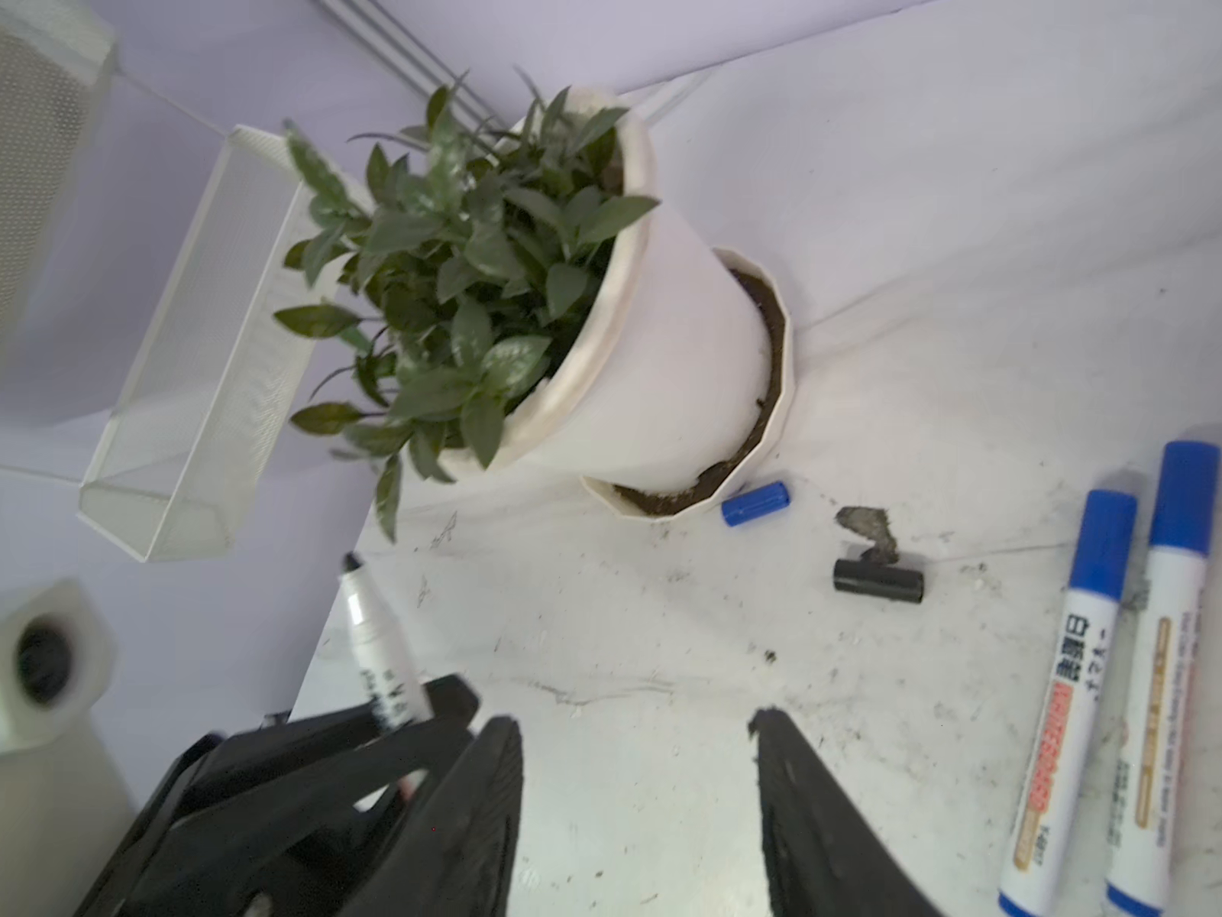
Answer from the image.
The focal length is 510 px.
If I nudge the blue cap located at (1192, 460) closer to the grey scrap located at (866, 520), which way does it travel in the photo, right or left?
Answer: left
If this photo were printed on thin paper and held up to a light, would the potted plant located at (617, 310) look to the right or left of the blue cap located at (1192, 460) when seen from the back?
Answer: right
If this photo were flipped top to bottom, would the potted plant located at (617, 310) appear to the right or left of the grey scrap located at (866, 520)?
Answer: left
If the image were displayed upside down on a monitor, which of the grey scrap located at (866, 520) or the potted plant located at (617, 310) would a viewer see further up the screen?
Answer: the grey scrap
